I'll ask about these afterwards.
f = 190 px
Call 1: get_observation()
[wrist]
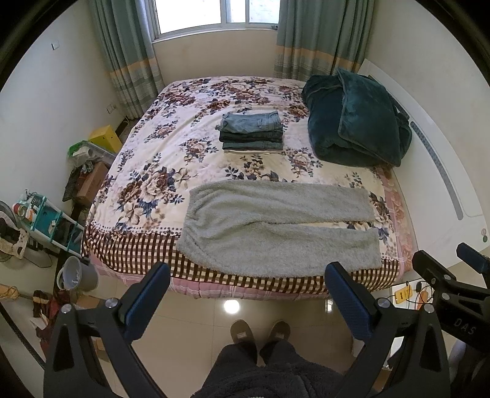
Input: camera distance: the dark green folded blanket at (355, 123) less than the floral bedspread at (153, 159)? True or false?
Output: true
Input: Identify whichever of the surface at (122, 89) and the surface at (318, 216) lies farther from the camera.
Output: the surface at (122, 89)
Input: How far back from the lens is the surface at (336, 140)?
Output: 826 millimeters
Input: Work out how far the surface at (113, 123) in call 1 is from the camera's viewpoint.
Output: 1798 millimeters
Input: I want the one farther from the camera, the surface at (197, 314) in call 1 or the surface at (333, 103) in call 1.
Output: the surface at (197, 314) in call 1
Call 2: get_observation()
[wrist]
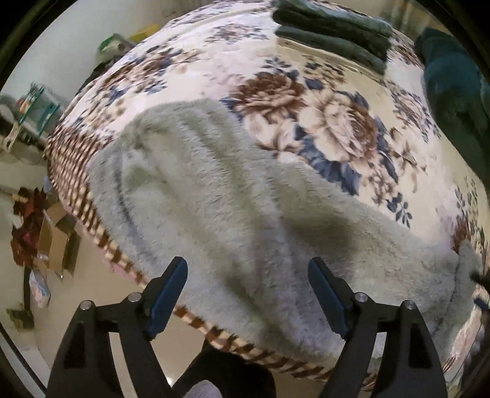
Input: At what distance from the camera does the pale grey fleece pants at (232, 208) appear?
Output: 252 millimeters
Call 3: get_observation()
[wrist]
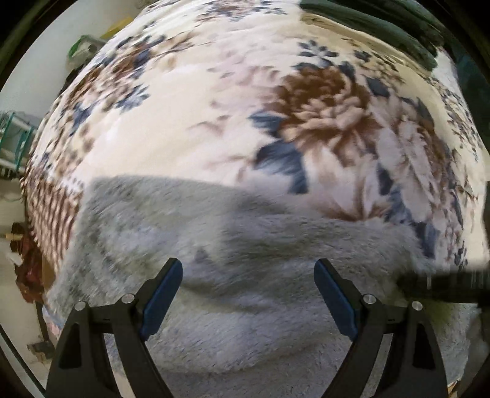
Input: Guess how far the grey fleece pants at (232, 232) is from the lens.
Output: 157 millimeters
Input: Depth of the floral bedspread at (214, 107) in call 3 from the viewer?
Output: 206 millimeters
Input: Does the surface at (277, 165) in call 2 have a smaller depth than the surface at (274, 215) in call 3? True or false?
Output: false
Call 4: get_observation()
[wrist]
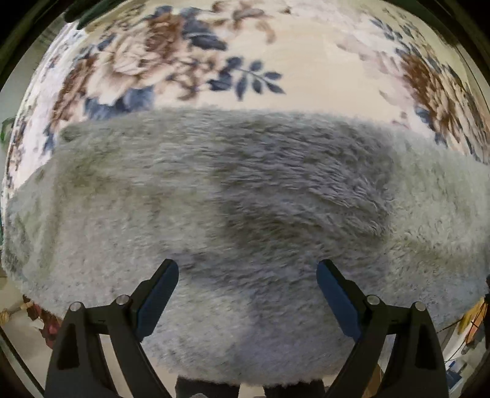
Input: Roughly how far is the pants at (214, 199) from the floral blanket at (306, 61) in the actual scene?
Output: 184 millimeters
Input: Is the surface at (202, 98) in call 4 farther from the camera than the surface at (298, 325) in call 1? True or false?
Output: false
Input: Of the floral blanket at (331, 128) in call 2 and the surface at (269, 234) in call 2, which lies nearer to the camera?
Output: the surface at (269, 234) in call 2
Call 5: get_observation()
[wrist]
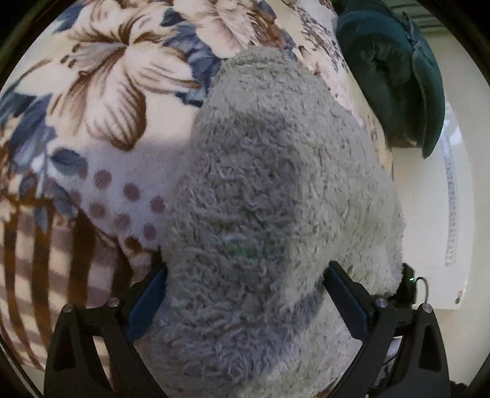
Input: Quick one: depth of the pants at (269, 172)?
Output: 98 millimeters
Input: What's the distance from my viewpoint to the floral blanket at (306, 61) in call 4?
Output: 155 millimeters
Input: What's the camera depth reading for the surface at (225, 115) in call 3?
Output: 202 millimeters
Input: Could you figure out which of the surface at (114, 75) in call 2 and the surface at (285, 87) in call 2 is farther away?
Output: the surface at (114, 75) in call 2
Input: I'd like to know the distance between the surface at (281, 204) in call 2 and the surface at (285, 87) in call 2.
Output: 272 millimeters
